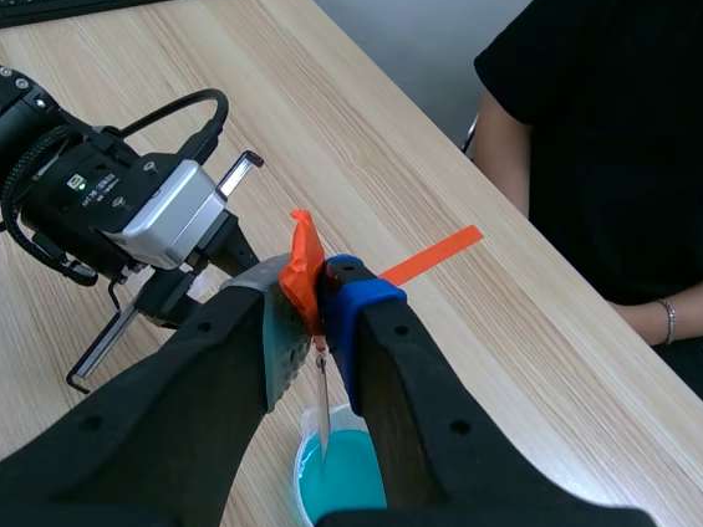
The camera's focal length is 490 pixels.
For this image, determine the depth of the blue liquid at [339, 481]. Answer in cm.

Approximately 36.3cm.

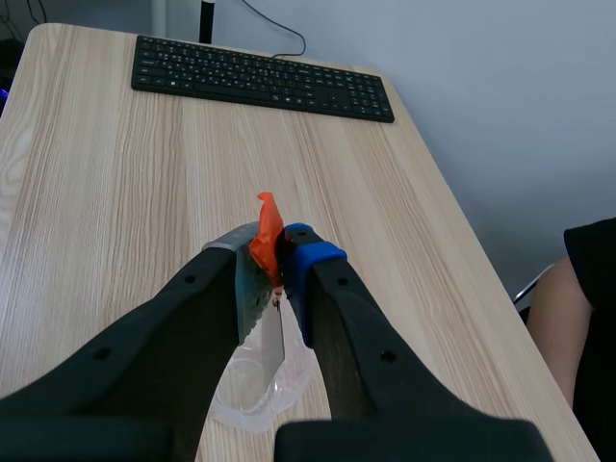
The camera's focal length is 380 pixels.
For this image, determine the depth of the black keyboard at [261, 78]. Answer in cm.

Approximately 60.1cm.

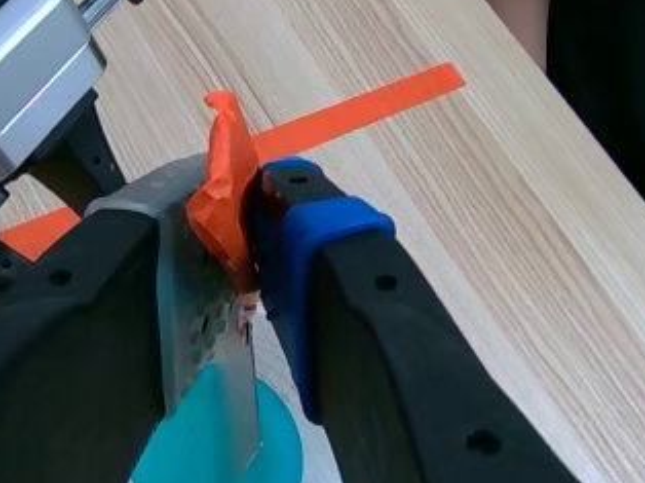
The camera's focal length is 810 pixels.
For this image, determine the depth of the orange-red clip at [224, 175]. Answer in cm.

Approximately 11.3cm.

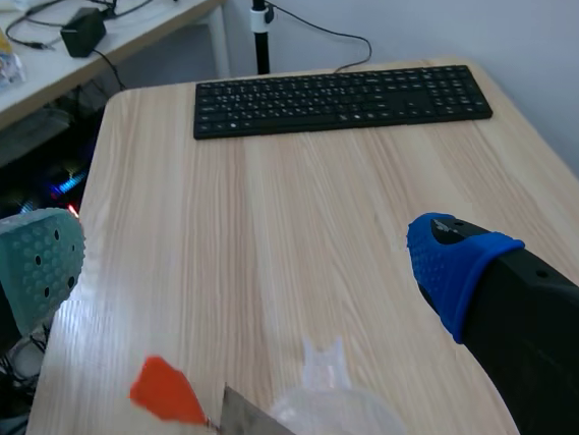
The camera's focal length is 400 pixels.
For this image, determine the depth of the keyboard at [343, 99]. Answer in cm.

Approximately 57.4cm.

